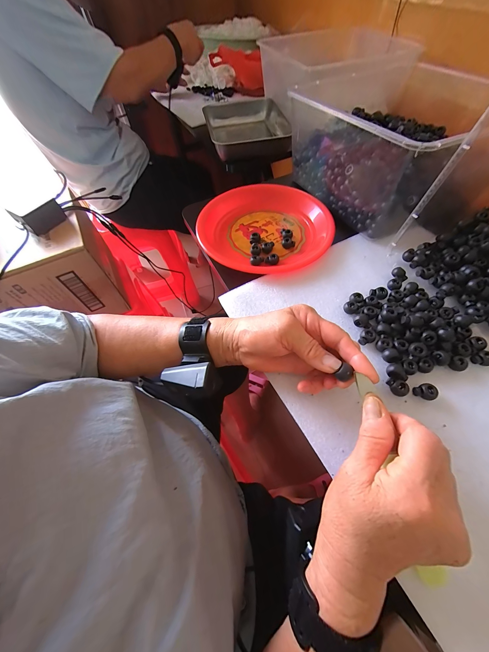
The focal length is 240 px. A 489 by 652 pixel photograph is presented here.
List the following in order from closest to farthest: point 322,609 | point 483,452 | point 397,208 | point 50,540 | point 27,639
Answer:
1. point 27,639
2. point 50,540
3. point 322,609
4. point 483,452
5. point 397,208

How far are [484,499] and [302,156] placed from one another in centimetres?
55.6

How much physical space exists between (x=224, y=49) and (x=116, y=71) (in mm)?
431

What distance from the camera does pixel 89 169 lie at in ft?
2.21

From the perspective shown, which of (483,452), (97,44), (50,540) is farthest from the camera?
(97,44)

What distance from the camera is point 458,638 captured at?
0.17 metres

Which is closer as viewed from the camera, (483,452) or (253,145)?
(483,452)

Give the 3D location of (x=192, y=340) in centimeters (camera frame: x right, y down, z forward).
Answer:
(-6.1, 1.7, 27.3)

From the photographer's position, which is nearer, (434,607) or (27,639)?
(27,639)

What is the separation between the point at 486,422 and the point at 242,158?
64.9 cm

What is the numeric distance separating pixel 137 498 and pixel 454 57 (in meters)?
0.96

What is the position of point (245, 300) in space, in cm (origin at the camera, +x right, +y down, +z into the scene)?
(0.1, -3.6, 33.8)

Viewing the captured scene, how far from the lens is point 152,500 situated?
0.648 ft

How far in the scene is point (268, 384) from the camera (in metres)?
0.98

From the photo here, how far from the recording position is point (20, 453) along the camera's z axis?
0.15m

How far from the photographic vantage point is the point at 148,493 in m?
0.20

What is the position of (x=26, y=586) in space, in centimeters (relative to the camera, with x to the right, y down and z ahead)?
(-11.9, 14.1, 12.8)

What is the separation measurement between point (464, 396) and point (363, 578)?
0.21 metres

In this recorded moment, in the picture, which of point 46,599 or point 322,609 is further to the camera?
point 322,609

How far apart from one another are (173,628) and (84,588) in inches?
2.68

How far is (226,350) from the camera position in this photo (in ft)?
0.89

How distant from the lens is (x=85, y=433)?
0.644 feet

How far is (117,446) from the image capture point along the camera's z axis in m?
0.20
